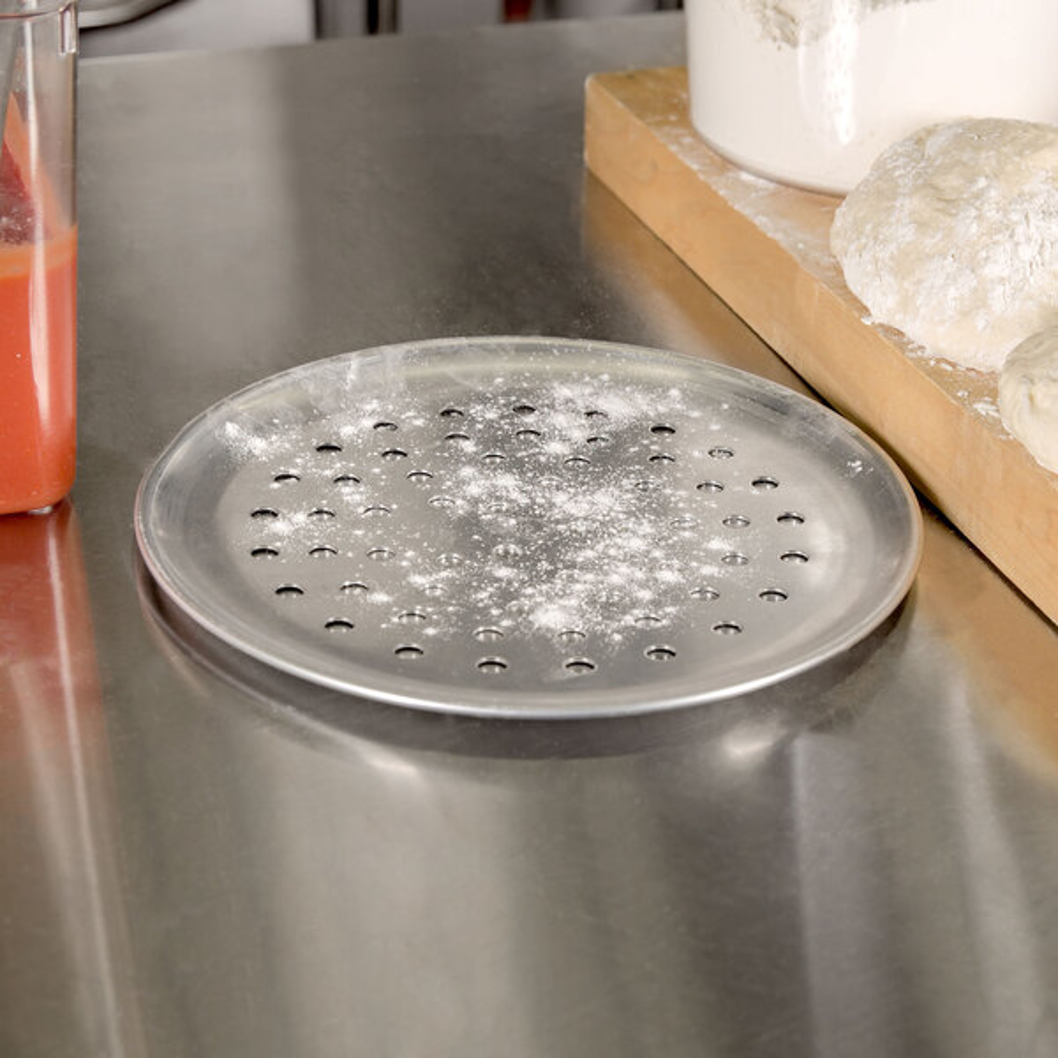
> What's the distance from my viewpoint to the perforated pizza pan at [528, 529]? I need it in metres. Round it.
Roughly 0.99 metres from the viewpoint.
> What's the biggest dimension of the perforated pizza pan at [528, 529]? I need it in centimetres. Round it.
30 centimetres end to end.
